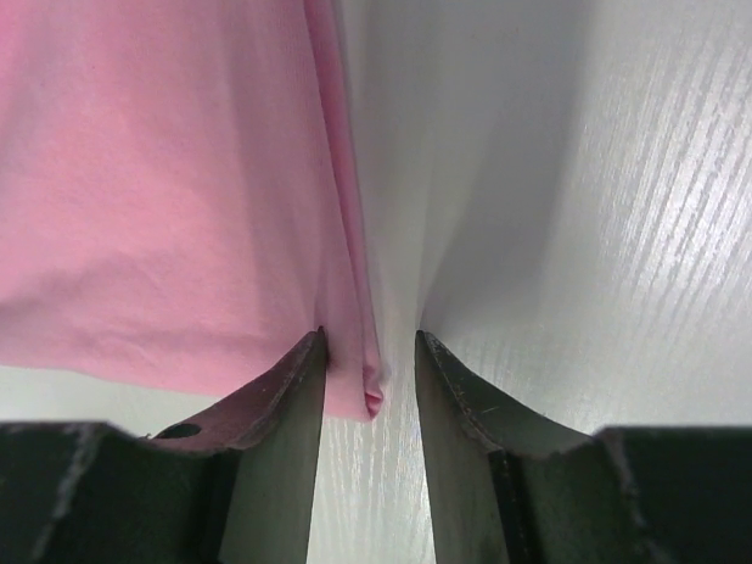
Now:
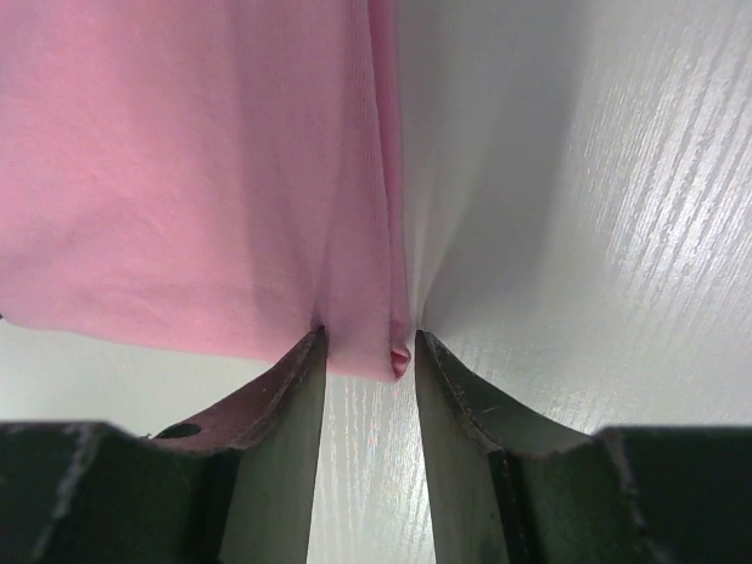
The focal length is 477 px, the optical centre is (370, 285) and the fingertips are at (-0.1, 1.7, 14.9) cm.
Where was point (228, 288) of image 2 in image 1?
[215, 336]
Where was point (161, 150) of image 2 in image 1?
[153, 216]
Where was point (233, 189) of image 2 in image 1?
[218, 249]
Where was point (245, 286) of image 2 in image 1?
[230, 335]
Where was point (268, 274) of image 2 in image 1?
[253, 324]
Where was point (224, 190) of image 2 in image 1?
[210, 250]
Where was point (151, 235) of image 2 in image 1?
[148, 287]
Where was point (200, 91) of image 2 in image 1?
[182, 169]
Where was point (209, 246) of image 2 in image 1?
[202, 295]
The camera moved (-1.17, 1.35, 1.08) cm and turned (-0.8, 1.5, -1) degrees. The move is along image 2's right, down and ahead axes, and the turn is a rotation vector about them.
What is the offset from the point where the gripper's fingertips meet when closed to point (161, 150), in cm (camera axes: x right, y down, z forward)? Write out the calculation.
Same point in image 1: (153, 216)
Lens distortion: small
With the camera's turn undone = (153, 216) rotated by (0.8, -1.5, 1) degrees = (139, 204)
Shift in y = 204 - 150 = 54 px
Pixels from centre = 204 - 285 = -81 px
Depth = (focal length * move down - pixels from centre * move ahead) / shift = (477 * 1.35 - (-81) * 1.08) / 54 = (643.95 - (-87.48)) / 54 = 731.43 / 54 = 13.5 cm
Right of the camera = (x - centre x) * depth / focal length = (161 - 370) * 13.5 / 477 = -5.9 cm
Down from the camera = (y - centre y) * depth / focal length = (150 - 285) * 13.5 / 477 = -3.8 cm
From the fingertips = (right, down, depth) - fingertips = (-5.9, -3.8, 13.5) - (-0.1, 1.7, 14.9) = (-5.8, -5.5, -1.4) cm
Between the fingers? no
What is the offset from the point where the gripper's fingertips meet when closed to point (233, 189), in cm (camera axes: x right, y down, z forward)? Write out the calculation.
Same point in image 1: (218, 249)
Lens distortion: small
With the camera's turn undone = (218, 249) rotated by (0.8, -1.5, 1) degrees = (205, 239)
Shift in y = 239 - 189 = 50 px
Pixels from centre = 239 - 285 = -46 px
Depth = (focal length * move down - pixels from centre * move ahead) / shift = (477 * 1.35 - (-46) * 1.08) / 50 = (643.95 - (-49.68)) / 50 = 693.63 / 50 = 13.9 cm
Right of the camera = (x - centre x) * depth / focal length = (233 - 370) * 13.9 / 477 = -4.0 cm
Down from the camera = (y - centre y) * depth / focal length = (189 - 285) * 13.9 / 477 = -2.8 cm
From the fingertips = (right, down, depth) - fingertips = (-4.0, -2.8, 13.9) - (-0.1, 1.7, 14.9) = (-3.9, -4.5, -1.0) cm
Between the fingers? no
